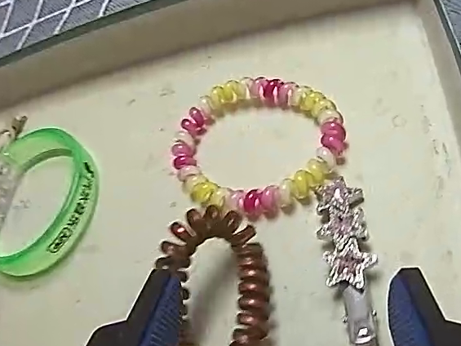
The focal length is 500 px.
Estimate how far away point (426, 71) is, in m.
0.199
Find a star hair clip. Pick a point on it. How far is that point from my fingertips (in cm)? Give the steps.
Where the fingertips would meet: at (286, 294), depth ≈ 12.9 cm
Star hair clip: at (343, 230), depth ≈ 16.8 cm
Forward = object depth − fingertip depth = 16.8 − 12.9 = 3.9 cm
Right of the fingertips ≈ 2.0 cm
Down from the fingertips ≈ -1.1 cm
Distance = √(forward² + right² + down²) = √(3.9² + 2.0² + (-1.1)²) = 4.5 cm
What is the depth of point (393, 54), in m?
0.208
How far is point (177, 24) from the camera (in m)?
0.237
